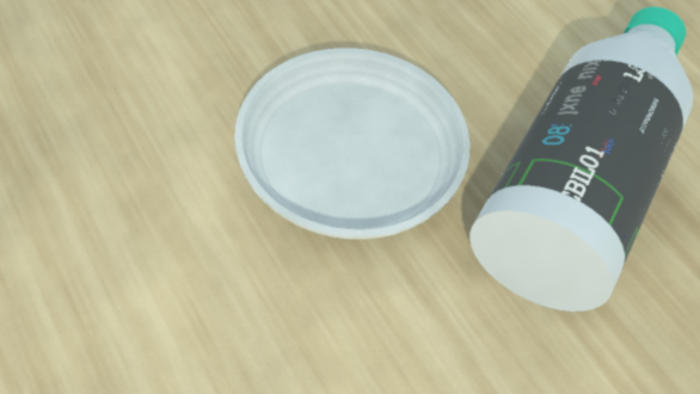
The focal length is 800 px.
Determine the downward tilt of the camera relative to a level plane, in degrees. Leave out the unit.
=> 57
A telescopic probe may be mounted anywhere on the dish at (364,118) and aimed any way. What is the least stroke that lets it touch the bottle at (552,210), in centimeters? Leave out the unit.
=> 1.8
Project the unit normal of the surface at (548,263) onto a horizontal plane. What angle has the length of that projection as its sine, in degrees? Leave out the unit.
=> 90
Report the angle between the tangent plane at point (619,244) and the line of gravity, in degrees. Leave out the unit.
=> 38
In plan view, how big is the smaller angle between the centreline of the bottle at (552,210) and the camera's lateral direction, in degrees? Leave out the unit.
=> 60
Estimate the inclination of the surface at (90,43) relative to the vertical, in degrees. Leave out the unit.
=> 90
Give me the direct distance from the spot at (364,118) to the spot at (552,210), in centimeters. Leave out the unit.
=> 12.9
